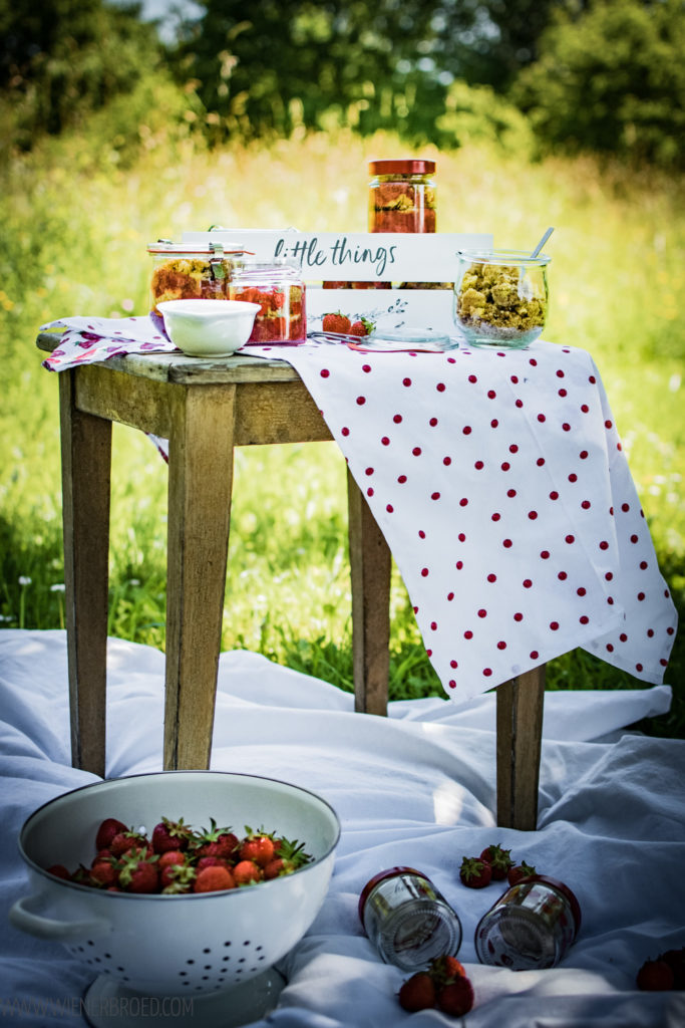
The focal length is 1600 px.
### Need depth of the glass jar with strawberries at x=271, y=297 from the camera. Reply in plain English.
Seen from the camera, the glass jar with strawberries at x=271, y=297 lies at a depth of 1.79 m.

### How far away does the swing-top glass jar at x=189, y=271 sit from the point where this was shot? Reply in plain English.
The z-distance from the camera to the swing-top glass jar at x=189, y=271 is 1.81 m.

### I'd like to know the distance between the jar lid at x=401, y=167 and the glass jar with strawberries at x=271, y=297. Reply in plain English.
The jar lid at x=401, y=167 and the glass jar with strawberries at x=271, y=297 are 0.27 m apart.

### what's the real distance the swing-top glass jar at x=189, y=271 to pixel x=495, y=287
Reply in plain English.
The Euclidean distance from the swing-top glass jar at x=189, y=271 to pixel x=495, y=287 measures 0.35 m.

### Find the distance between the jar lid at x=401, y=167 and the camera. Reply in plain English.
From the viewpoint of this photo, the jar lid at x=401, y=167 is 1.93 m away.

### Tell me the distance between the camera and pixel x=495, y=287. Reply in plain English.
Seen from the camera, pixel x=495, y=287 lies at a depth of 1.85 m.

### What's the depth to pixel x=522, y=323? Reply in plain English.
Judging by eye, pixel x=522, y=323 is 1.86 m from the camera.

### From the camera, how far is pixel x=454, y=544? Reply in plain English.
The estimated depth of pixel x=454, y=544 from the camera is 1.77 m.

